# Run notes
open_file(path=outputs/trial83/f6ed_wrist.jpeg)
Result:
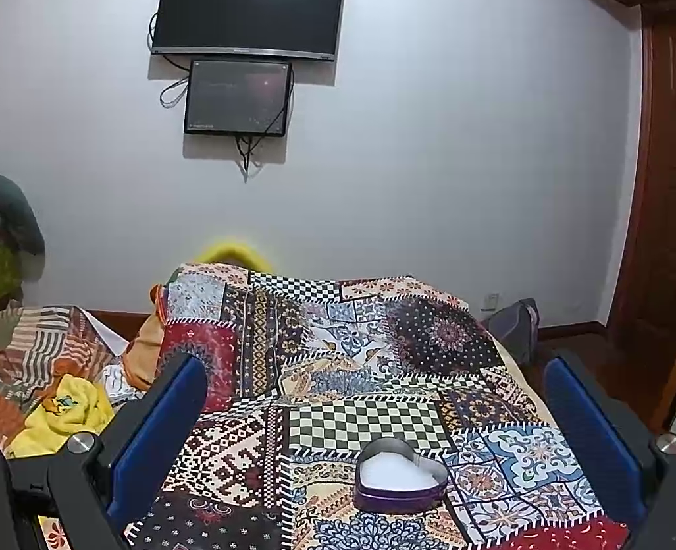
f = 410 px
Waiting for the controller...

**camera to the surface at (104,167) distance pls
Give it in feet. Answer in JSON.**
{"result_ft": 4.7}

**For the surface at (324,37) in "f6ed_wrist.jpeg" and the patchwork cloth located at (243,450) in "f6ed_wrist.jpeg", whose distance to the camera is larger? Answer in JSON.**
{"result": "surface at (324,37) in \"f6ed_wrist.jpeg\""}

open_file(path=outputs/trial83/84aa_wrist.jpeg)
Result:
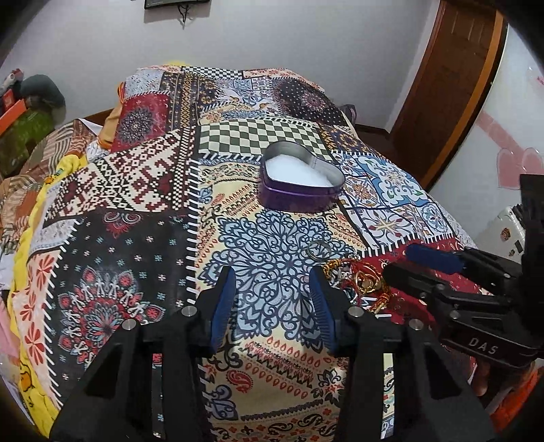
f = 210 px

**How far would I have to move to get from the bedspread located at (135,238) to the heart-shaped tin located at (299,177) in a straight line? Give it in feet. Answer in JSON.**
{"result_ft": 0.6}

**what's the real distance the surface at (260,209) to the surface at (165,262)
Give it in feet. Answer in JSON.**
{"result_ft": 0.3}

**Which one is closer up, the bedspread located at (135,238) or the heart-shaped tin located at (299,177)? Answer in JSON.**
{"result": "bedspread"}

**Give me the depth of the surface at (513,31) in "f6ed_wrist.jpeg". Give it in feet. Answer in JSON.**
{"result_ft": 5.0}

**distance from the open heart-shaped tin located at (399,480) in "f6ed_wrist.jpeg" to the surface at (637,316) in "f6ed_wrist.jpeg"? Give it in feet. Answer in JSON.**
{"result_ft": 6.9}

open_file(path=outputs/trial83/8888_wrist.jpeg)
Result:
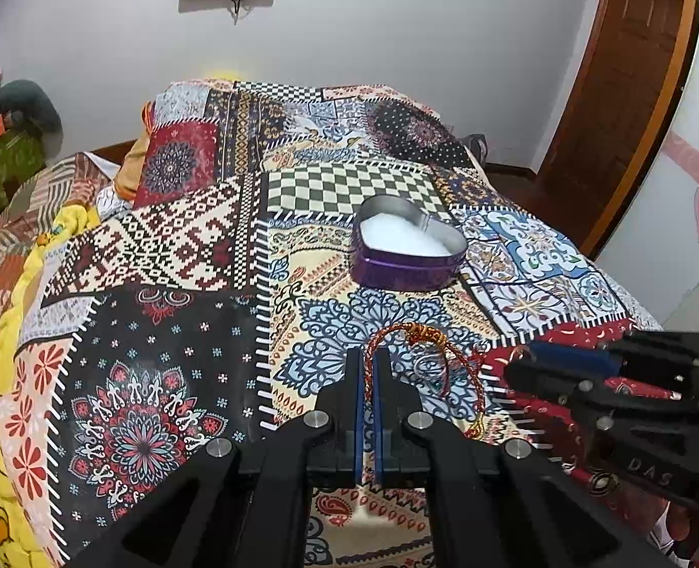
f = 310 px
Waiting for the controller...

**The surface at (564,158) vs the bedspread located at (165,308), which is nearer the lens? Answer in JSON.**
{"result": "bedspread located at (165,308)"}

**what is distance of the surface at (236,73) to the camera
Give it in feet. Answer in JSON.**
{"result_ft": 3.6}

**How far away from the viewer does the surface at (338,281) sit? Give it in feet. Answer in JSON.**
{"result_ft": 0.8}

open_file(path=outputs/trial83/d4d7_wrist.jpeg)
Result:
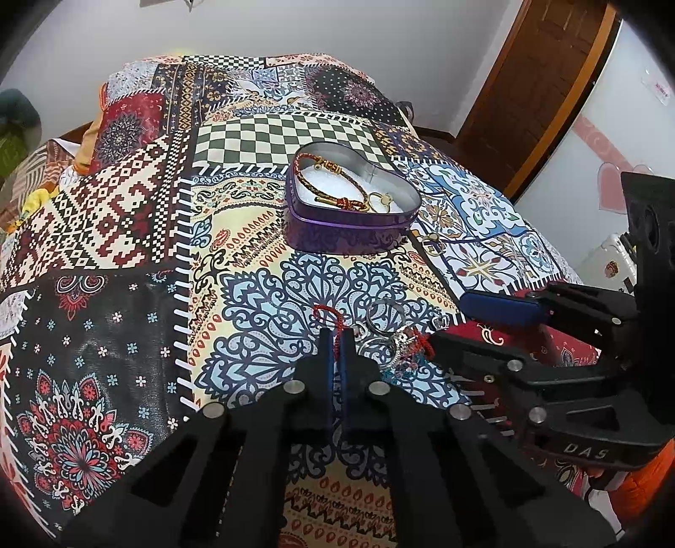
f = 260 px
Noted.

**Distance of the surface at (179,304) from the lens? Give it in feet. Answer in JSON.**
{"result_ft": 0.4}

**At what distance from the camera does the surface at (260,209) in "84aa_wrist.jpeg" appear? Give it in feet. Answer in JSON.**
{"result_ft": 0.7}

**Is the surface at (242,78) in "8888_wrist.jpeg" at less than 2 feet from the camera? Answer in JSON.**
{"result": false}

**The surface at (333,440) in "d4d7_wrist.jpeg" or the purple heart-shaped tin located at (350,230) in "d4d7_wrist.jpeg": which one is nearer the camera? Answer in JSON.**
{"result": "surface at (333,440) in \"d4d7_wrist.jpeg\""}

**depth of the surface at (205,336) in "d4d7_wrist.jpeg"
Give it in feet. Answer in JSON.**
{"result_ft": 0.4}

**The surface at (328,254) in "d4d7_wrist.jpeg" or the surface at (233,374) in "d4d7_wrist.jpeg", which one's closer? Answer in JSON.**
{"result": "surface at (233,374) in \"d4d7_wrist.jpeg\""}

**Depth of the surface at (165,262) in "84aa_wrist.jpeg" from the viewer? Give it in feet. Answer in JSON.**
{"result_ft": 0.5}

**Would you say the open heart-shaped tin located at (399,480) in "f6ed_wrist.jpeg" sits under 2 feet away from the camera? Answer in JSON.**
{"result": true}

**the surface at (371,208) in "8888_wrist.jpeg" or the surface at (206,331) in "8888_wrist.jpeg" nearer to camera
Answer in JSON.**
{"result": "surface at (206,331) in \"8888_wrist.jpeg\""}

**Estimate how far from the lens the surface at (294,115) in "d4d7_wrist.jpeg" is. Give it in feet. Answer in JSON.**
{"result_ft": 0.8}

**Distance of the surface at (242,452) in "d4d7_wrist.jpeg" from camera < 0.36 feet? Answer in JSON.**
{"result": true}

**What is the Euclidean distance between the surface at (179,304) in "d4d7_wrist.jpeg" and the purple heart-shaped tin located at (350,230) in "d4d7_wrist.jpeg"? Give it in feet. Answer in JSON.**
{"result_ft": 0.4}

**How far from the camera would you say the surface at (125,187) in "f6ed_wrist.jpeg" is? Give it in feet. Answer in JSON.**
{"result_ft": 4.8}

